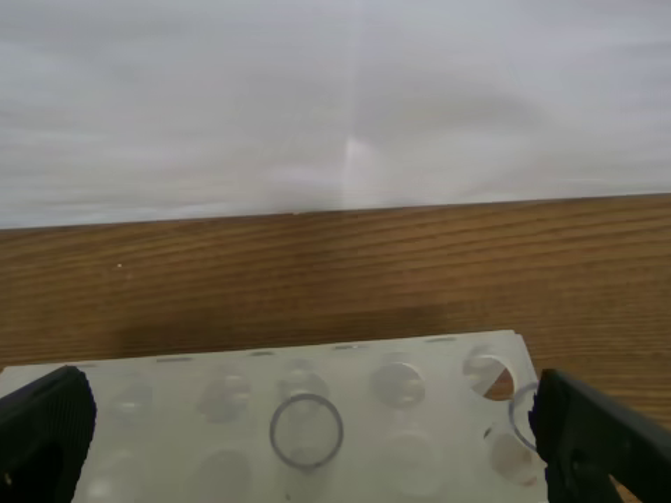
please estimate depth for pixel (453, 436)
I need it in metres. It's about 0.143 metres away.
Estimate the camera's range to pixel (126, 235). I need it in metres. That's 0.304 metres.
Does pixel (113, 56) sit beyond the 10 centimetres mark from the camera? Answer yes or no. yes
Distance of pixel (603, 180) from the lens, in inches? That's 12.6 inches.
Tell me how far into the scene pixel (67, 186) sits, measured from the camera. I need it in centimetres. Depth: 28.5 centimetres.
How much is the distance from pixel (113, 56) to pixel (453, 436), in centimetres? approx 22.6 centimetres
